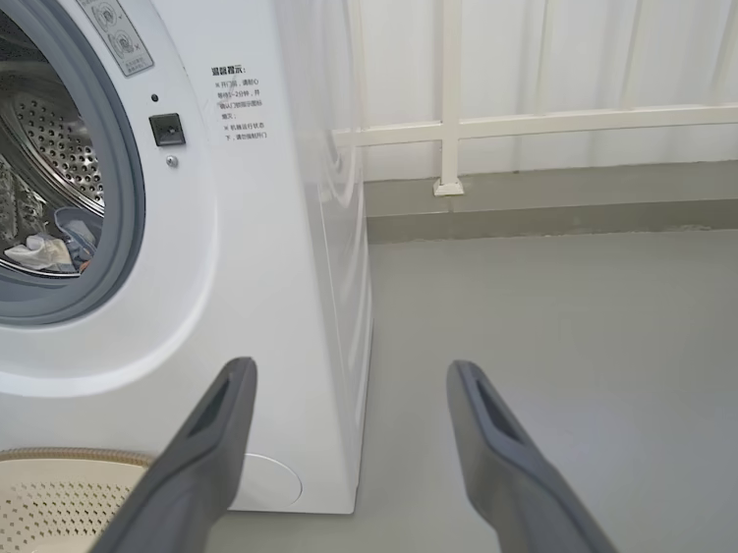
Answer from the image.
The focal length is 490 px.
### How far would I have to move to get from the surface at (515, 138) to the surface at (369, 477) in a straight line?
0.815 metres.

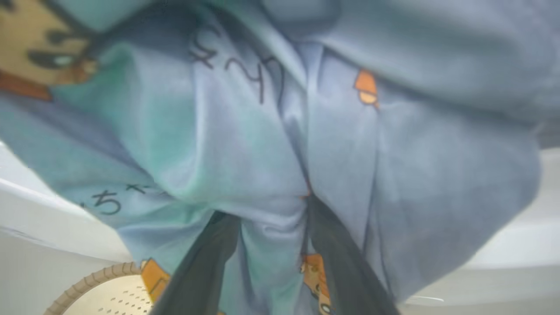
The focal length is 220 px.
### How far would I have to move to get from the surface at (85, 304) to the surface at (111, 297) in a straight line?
0.021 metres.

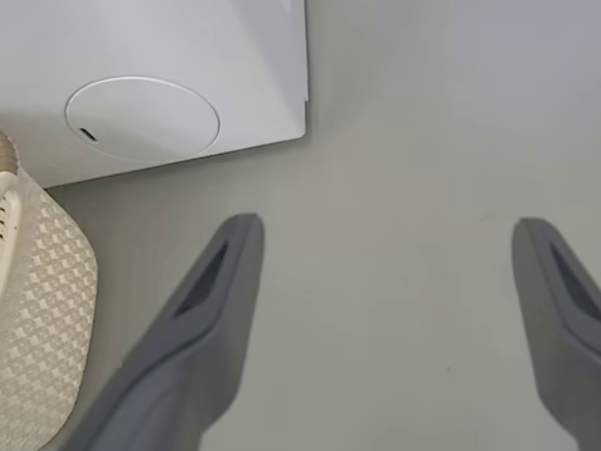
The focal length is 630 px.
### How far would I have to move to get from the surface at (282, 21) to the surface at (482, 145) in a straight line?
0.164 metres.

